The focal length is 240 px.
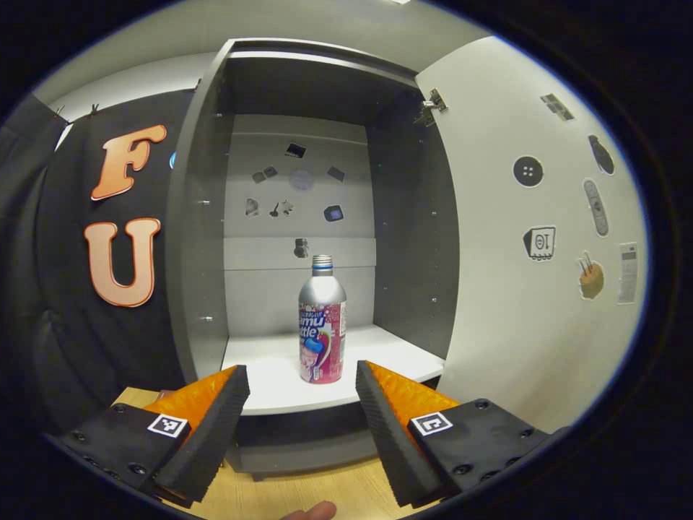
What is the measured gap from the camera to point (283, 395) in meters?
0.24

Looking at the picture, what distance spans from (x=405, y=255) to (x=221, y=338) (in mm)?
395

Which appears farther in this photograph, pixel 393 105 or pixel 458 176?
pixel 393 105

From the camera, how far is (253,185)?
0.47 m

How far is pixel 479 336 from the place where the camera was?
0.26 metres

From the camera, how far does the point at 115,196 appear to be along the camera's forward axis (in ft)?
1.43

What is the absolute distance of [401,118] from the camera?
415mm

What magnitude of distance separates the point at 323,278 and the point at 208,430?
0.24 meters

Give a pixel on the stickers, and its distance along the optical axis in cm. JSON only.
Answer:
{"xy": [302, 179], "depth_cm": 51.2}

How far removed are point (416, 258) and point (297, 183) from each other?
1.076 ft

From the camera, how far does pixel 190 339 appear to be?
0.543 ft

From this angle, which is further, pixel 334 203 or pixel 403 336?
pixel 334 203

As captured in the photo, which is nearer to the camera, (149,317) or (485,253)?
(485,253)

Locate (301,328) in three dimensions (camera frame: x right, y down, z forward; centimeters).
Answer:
(-5.7, 10.4, 28.7)

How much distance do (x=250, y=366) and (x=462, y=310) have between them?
13.53 inches

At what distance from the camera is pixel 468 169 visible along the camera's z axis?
28.2 cm

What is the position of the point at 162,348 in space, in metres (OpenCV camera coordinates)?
(-0.550, 0.318, 0.494)

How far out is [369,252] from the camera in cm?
56.5
